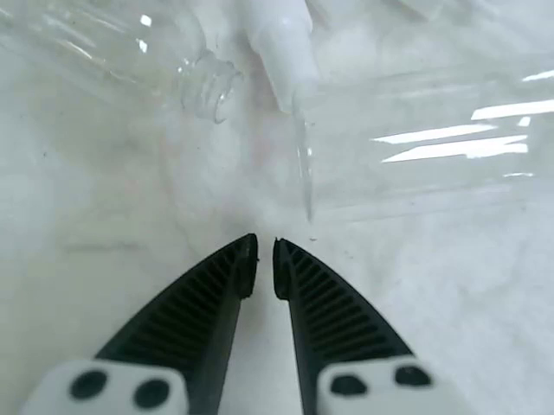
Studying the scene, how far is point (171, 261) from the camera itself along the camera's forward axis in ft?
0.481

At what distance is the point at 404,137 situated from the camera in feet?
0.473

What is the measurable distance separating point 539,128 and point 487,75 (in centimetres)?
2.7

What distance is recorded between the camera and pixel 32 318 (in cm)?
14.7

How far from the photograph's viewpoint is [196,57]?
0.498ft

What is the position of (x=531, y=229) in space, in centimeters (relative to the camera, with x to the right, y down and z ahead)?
(8.9, 0.8, 14.1)

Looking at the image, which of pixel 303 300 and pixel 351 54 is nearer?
pixel 303 300

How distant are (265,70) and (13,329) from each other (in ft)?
0.450

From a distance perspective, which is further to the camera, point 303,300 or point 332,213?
point 332,213

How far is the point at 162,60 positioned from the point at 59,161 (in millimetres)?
56

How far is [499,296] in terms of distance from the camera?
5.49 inches

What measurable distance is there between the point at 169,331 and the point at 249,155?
76 mm

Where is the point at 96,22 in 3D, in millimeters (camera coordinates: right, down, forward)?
(-75, -74, 156)

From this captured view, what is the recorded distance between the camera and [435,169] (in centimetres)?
14.4

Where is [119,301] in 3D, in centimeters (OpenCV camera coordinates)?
(-6.1, 3.5, 14.6)

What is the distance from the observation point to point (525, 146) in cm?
14.2

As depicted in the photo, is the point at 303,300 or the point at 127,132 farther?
the point at 127,132

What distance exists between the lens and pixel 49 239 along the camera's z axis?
149mm

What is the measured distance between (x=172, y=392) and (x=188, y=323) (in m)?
0.026

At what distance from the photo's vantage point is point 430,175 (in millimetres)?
144

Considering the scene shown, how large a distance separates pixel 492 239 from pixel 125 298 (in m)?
0.136
